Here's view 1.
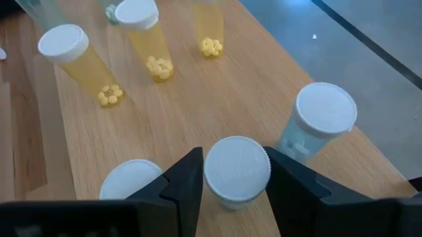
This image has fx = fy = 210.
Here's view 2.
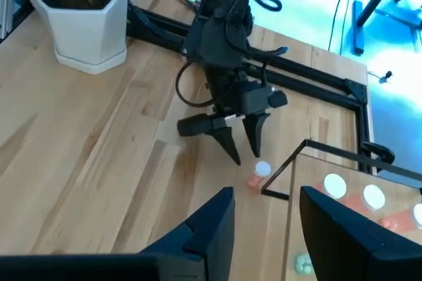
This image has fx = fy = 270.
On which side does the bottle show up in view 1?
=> left
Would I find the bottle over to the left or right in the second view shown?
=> right
